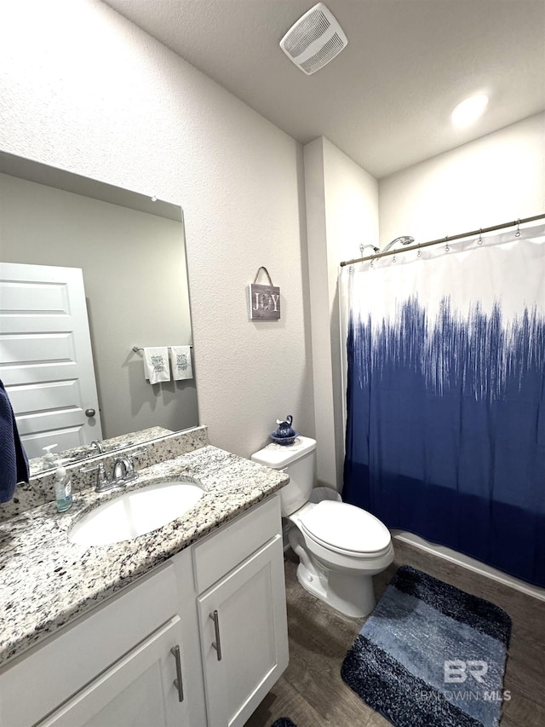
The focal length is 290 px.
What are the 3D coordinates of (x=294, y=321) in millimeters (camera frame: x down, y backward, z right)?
(-273, -1897, 142)

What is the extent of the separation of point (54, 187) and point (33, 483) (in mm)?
992

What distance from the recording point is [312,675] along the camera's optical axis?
1191 mm

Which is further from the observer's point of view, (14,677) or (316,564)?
(316,564)

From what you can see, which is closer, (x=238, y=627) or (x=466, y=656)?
(x=238, y=627)

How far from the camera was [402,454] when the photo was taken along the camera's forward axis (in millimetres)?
1816

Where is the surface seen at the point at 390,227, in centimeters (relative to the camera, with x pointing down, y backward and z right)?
(-110, -236, 96)

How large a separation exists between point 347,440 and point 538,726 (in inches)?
52.2

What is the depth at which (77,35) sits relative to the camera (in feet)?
3.36

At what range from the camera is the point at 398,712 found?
3.47ft

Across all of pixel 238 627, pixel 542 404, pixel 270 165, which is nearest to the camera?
pixel 238 627

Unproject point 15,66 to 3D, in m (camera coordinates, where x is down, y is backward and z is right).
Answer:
(-0.93, -0.91, -0.80)

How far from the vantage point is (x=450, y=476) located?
1.67 m

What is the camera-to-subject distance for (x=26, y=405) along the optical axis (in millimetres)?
963

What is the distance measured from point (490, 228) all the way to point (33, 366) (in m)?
2.05

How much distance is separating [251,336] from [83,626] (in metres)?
1.27

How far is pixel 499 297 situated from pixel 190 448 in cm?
169

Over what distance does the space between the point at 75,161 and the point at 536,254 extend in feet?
6.49

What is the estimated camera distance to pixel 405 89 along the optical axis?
4.96 feet

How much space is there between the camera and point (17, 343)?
0.94 metres

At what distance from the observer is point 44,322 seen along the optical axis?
3.21 feet

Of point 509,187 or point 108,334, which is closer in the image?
point 108,334

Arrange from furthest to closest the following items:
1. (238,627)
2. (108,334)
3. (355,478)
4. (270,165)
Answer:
1. (355,478)
2. (270,165)
3. (108,334)
4. (238,627)
